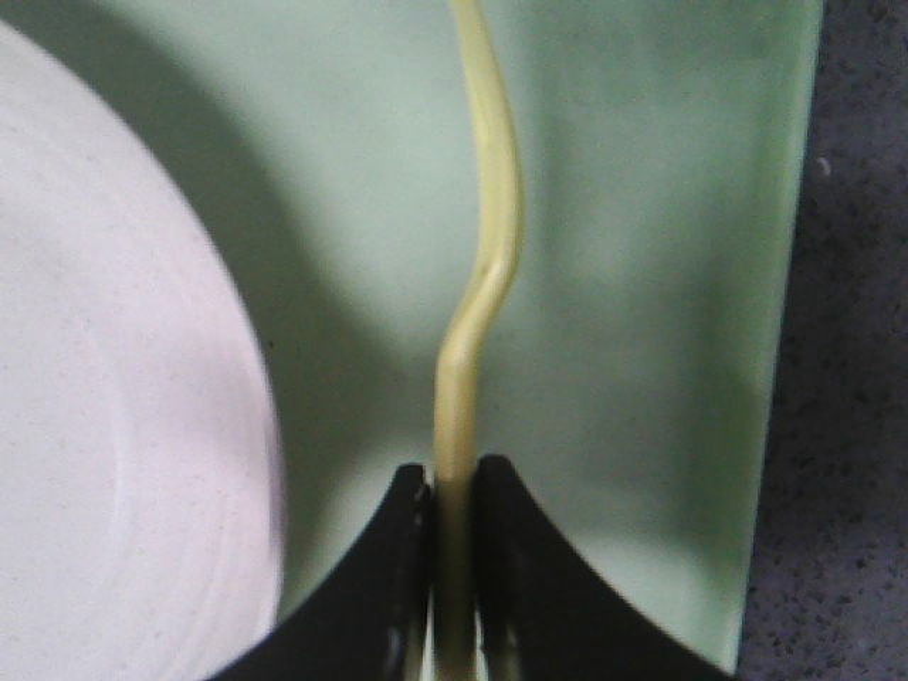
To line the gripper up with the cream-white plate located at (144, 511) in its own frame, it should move 0.07m to the left and 0.02m down.
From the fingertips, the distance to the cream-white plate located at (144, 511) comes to 0.08m.
